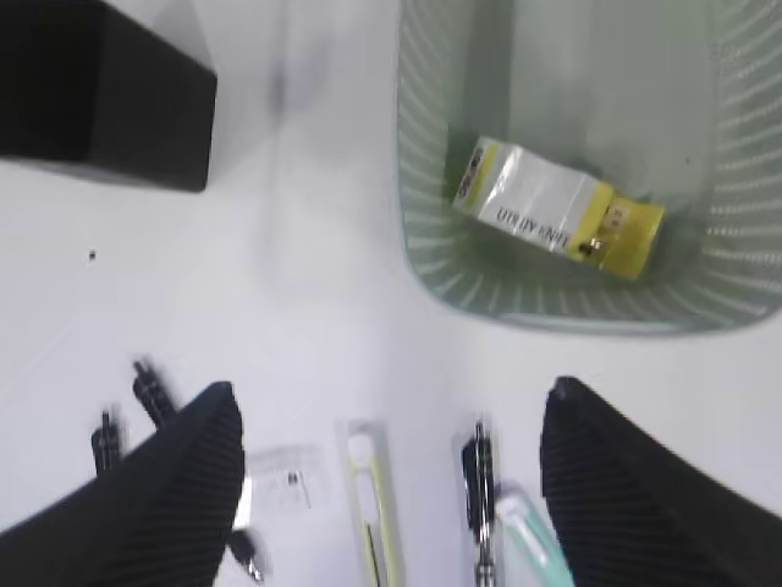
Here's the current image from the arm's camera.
> Going by the picture from the wrist, should the gripper shift up or shift down to point at the green basket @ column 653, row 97?
Move up in the image.
> Which way should I jog the tool to line it up with the green basket, left or right?
Right, judging by the image.
> how far away is the green basket from the camera in this shot
A rough figure will do.
The green basket sits about 12 in away.
